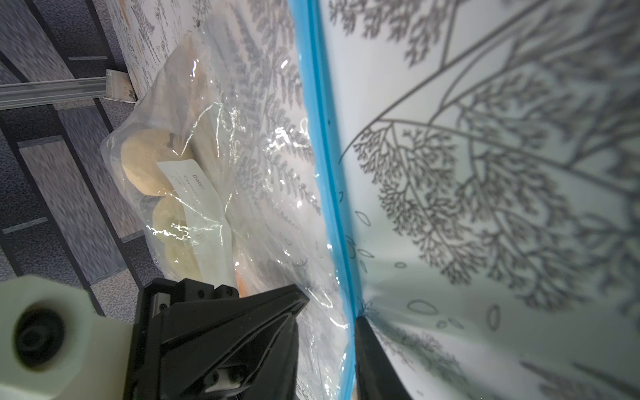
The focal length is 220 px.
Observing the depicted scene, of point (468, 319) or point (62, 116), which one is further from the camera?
point (62, 116)

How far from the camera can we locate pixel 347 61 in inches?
2.44

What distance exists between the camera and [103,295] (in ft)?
1.929

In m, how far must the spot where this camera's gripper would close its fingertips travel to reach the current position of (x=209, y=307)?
0.074

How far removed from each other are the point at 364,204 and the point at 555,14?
55mm

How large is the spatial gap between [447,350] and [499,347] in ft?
0.059

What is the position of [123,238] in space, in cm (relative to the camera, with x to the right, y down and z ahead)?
(-55.7, 9.7, 62.4)

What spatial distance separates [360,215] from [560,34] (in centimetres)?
5.9

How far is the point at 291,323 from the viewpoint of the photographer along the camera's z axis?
0.303ft

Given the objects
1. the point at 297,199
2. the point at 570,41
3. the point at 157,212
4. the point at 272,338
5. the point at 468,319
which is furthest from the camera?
the point at 157,212

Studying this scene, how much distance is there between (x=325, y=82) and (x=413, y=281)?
0.215ft

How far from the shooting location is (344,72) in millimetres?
64

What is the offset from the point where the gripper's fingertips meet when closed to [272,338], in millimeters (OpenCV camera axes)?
(-34, 33, 51)

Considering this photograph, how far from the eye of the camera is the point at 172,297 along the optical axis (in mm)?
154

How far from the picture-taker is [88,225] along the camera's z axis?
592mm

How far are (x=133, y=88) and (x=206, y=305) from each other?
775mm

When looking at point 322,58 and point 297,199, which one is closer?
point 322,58

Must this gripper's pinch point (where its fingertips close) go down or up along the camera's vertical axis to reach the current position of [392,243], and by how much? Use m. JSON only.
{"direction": "up", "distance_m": 0.038}

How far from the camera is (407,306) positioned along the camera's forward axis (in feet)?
0.260

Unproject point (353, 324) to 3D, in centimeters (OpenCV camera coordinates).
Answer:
(1.4, 5.3, 10.3)

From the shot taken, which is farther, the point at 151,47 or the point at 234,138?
the point at 151,47

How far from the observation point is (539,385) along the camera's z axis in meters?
0.053

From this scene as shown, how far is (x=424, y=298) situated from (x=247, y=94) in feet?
0.378

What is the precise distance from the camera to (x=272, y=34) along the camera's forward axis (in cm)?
8.2

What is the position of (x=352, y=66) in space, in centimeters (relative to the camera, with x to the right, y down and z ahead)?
(0.8, -3.5, 6.1)

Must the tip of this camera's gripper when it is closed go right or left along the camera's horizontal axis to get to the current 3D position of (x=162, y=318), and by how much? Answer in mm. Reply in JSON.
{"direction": "left", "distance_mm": 91}

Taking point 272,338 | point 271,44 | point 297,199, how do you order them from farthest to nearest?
point 272,338 → point 297,199 → point 271,44
